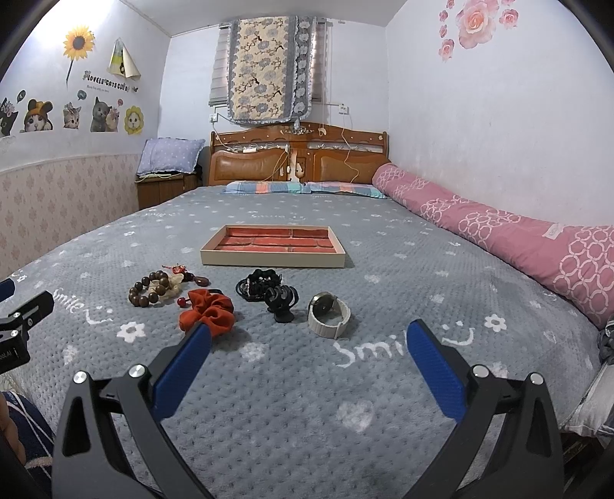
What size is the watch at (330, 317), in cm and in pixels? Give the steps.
True size ≈ 6.2 cm
Opposite edges: (308, 304), (346, 327)
Apparent size = √((346 − 308)² + (327 − 304)²) = 44 px
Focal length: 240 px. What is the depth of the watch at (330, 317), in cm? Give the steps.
Depth = focal length × true size ÷ apparent size = 240 × 6.2 ÷ 44 = 33.8 cm
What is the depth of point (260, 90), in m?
1.920
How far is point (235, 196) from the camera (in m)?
1.584
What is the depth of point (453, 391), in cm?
6.3
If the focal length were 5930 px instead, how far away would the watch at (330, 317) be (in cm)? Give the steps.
Depth = focal length × true size ÷ apparent size = 5930 × 6.2 ÷ 44 = 835.6 cm
